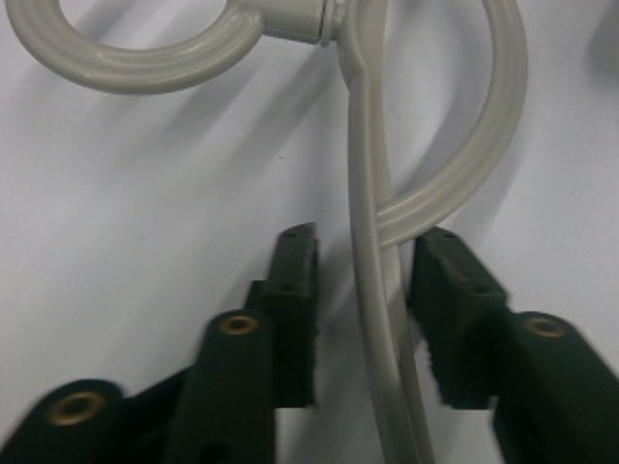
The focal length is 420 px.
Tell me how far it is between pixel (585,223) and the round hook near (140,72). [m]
The distance is about 0.122 metres.
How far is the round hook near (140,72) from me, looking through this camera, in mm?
Close to 86 millimetres.
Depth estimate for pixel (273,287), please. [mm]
The camera is 75 millimetres from pixel (273,287).
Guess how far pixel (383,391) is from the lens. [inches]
3.2 inches, roughly.
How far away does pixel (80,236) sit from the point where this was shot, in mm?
I'd estimate 129 millimetres.
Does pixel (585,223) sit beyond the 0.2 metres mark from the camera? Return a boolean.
False
